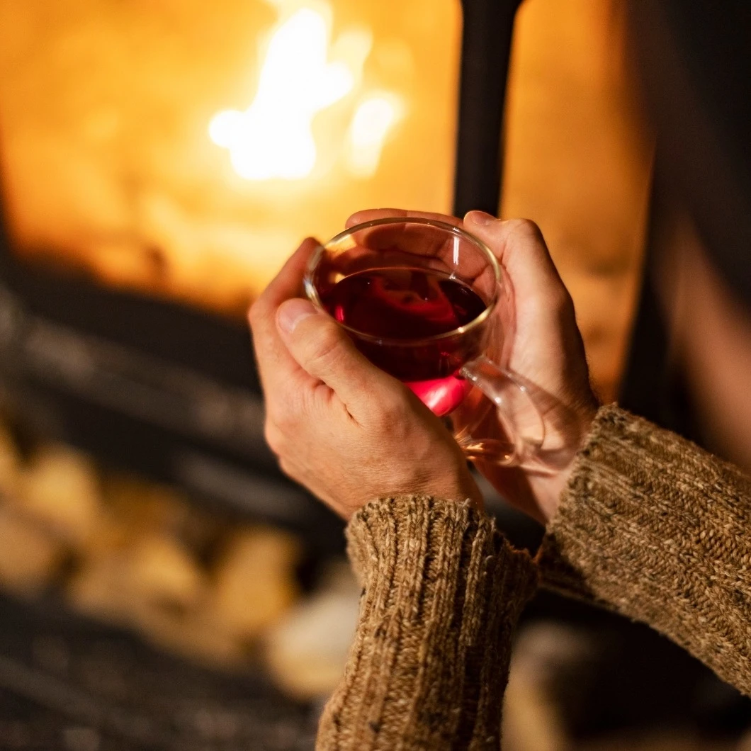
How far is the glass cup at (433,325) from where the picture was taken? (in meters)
0.482 m.

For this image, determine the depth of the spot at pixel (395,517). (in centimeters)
46.7 cm.

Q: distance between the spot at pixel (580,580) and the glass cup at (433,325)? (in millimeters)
117 mm.

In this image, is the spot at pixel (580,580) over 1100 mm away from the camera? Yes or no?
No.

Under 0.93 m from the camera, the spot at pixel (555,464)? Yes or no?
Yes.

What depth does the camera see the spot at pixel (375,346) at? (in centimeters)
46.6 cm.

